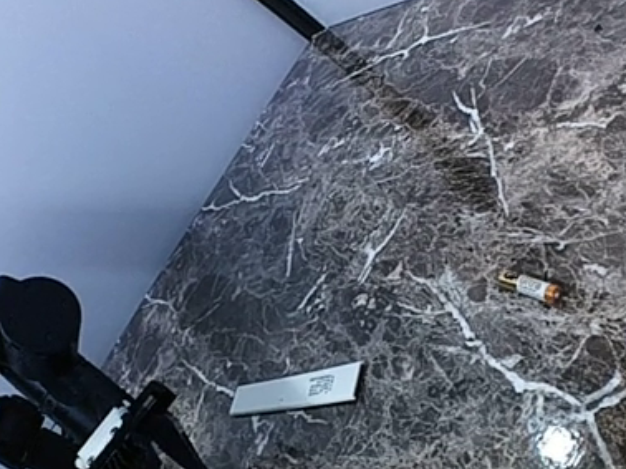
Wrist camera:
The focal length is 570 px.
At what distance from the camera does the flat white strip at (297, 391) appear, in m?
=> 0.419 m
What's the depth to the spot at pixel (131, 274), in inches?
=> 34.4 in
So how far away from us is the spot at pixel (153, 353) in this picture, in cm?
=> 69.4 cm
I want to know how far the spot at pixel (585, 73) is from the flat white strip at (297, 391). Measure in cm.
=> 31.8 cm
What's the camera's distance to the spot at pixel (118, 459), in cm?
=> 30.9 cm
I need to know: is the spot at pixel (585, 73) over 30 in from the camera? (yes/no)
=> no
